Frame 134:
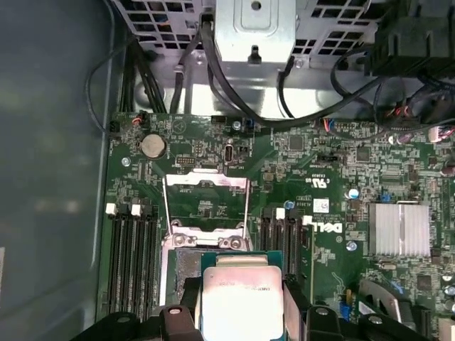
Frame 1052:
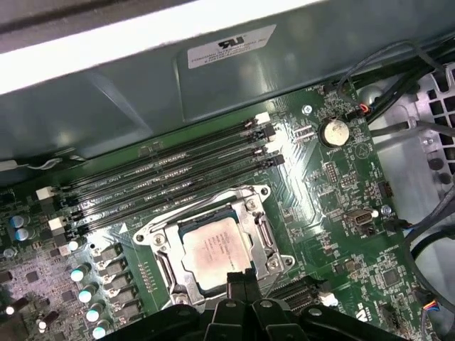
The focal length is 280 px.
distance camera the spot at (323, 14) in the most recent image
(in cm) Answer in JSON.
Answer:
{"value_cm": 9.6}
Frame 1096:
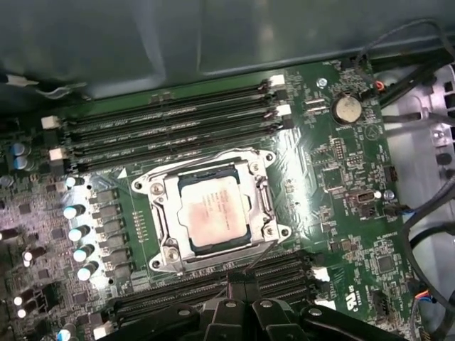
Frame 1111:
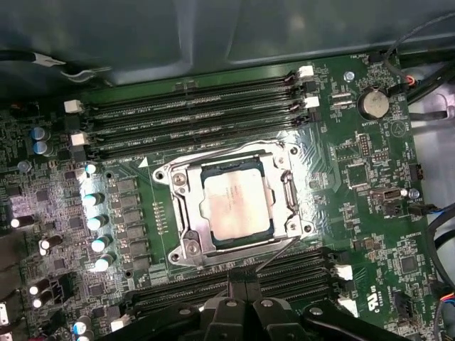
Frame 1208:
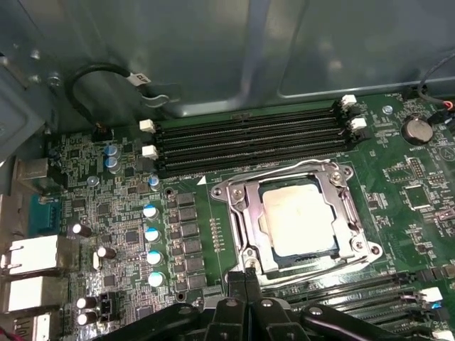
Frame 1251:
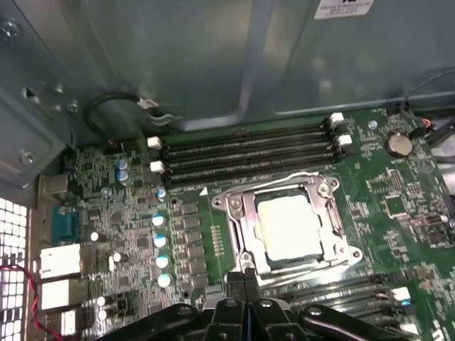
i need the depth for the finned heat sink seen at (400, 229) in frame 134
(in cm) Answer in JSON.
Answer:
{"value_cm": 22.6}
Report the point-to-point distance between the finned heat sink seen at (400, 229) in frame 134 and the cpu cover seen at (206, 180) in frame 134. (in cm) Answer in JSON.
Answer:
{"value_cm": 16.3}
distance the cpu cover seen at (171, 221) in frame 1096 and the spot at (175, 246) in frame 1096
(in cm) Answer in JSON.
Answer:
{"value_cm": 1.8}
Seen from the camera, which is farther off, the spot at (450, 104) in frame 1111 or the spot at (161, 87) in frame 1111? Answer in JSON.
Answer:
{"value": "spot at (450, 104) in frame 1111"}
